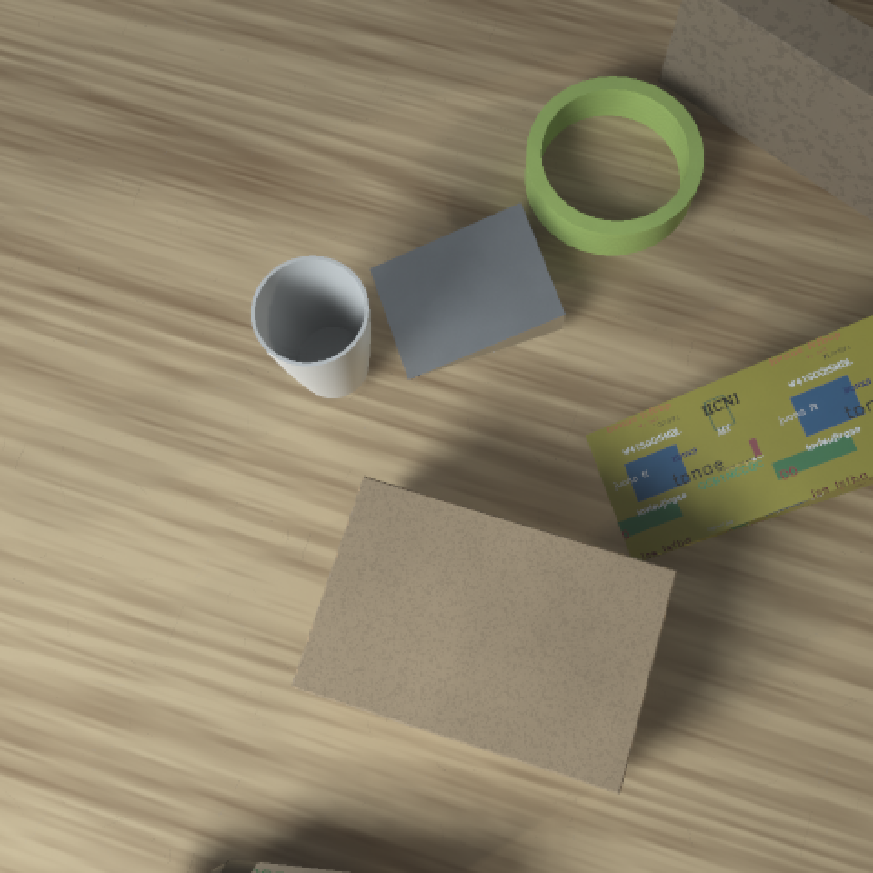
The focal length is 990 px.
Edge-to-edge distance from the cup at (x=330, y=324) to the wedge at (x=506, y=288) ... 0.6 inches
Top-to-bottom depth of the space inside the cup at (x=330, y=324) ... 2.6 inches
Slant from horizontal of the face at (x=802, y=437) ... 22°
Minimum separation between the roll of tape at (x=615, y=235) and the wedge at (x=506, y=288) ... 0.4 inches
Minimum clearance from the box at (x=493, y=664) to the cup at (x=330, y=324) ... 2.0 inches
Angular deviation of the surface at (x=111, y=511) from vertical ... 90°
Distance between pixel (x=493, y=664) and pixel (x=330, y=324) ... 7.6 inches
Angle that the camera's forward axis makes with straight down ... 15°
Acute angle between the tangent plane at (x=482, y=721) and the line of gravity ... 90°
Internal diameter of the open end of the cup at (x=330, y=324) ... 1.9 inches
